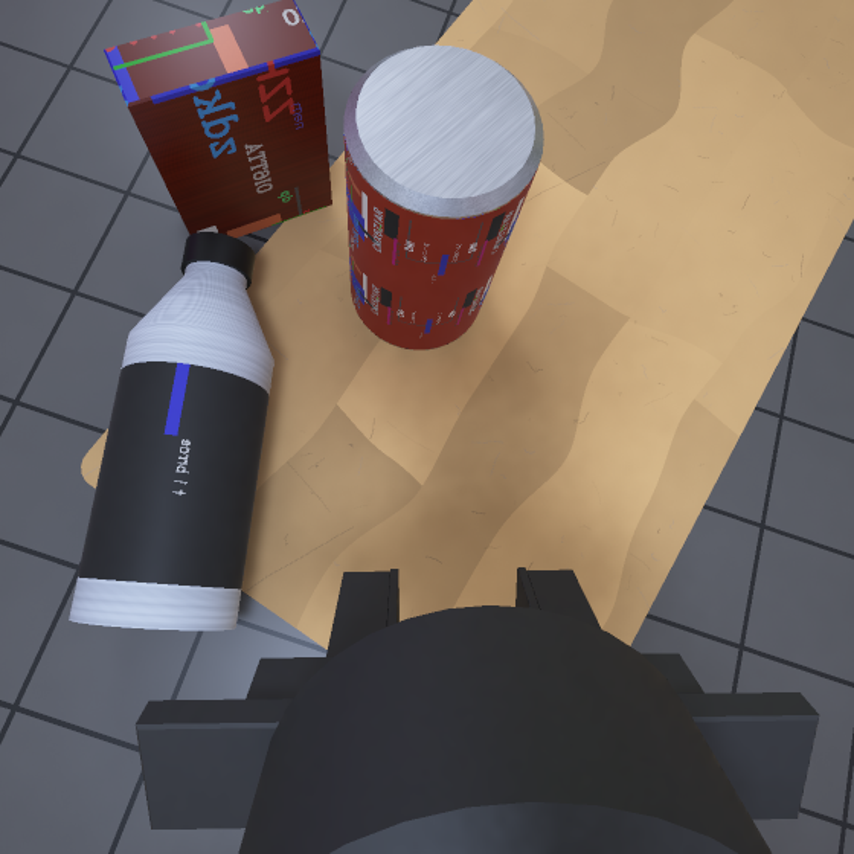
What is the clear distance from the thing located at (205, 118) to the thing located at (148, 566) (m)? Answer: 0.014 m
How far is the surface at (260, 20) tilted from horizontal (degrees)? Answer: 0 degrees
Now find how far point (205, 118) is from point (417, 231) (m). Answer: 0.101 m
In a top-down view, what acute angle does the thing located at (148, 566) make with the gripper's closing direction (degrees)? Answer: 85 degrees
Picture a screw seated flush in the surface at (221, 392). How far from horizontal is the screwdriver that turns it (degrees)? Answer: 56 degrees
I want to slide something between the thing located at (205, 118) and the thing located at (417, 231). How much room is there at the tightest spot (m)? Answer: 0.031 m
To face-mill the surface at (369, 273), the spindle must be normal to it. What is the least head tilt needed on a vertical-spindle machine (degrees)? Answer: 90 degrees
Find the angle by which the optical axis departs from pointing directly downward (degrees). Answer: 16 degrees
